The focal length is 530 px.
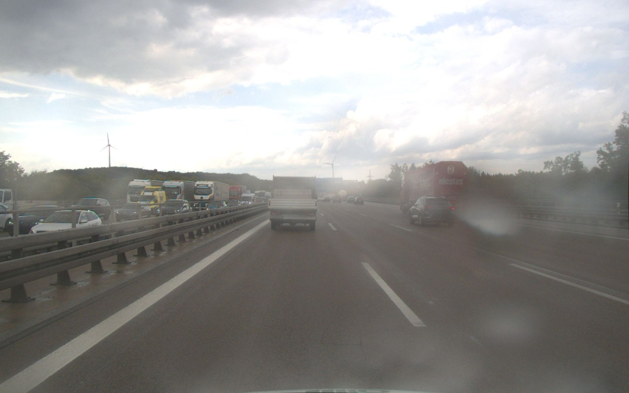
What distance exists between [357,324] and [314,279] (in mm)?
3399

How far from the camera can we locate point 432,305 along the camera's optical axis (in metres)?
7.29

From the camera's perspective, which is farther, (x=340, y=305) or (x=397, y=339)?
(x=340, y=305)

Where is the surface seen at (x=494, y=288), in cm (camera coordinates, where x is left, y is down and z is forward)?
(-292, 151, 882)

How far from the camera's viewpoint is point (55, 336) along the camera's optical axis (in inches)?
216

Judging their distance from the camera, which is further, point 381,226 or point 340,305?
point 381,226

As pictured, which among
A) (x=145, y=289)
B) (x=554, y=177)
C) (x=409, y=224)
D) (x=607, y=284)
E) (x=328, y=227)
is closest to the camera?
(x=145, y=289)

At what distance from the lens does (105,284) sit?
8319mm

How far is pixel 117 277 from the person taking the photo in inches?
354

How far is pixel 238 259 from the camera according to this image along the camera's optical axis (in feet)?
40.4

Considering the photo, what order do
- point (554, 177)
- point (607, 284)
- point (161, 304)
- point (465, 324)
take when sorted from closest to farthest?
point (465, 324)
point (161, 304)
point (607, 284)
point (554, 177)

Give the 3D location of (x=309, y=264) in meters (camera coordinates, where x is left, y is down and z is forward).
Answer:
(0.22, 1.46, 11.34)

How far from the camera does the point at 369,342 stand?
5.43m

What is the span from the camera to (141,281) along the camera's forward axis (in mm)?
8966

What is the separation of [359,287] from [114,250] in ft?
14.7

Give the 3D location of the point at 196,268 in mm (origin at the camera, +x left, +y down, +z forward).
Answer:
(2490, 1445, 10681)

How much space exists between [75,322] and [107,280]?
9.23 feet

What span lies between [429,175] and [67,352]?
3450cm

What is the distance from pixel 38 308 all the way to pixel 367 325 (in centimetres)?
402

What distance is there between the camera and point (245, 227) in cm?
2364

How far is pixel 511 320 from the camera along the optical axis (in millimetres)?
6421

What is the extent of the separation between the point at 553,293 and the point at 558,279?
4.96 feet

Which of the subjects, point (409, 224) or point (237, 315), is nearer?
point (237, 315)
